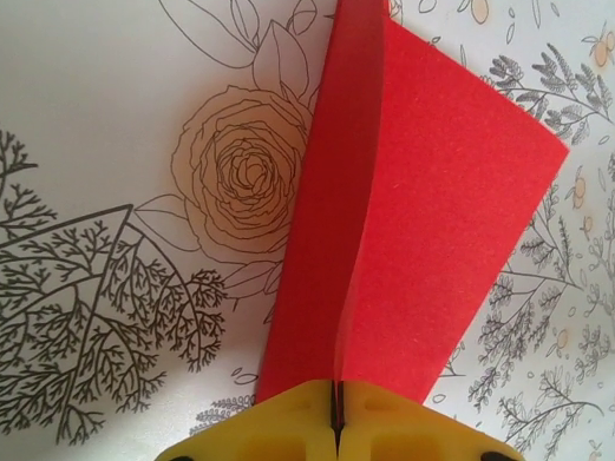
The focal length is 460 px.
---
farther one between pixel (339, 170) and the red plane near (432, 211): the red plane near (432, 211)
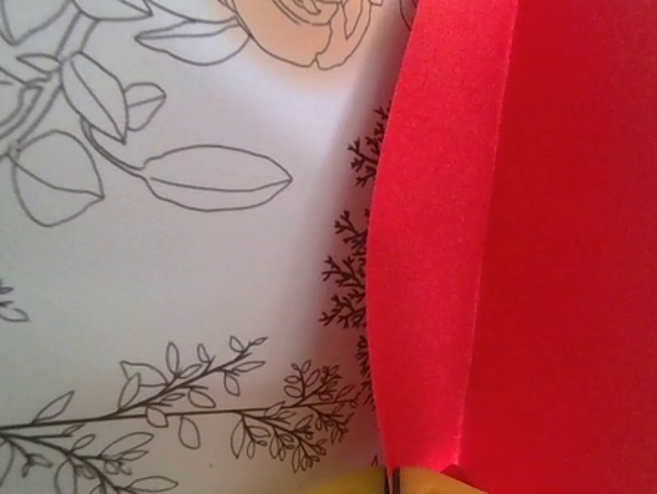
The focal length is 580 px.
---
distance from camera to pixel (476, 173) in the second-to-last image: 13.7 cm
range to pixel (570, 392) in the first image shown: 21.6 cm
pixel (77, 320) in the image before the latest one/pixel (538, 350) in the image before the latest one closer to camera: pixel (77, 320) in the image before the latest one
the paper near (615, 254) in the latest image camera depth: 9.0 cm
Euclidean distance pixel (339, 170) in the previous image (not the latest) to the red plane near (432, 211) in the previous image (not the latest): 4.3 cm
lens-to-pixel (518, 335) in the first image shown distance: 18.2 cm
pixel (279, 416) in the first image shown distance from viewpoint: 7.5 cm
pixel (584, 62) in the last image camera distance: 9.2 cm
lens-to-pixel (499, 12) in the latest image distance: 9.6 cm
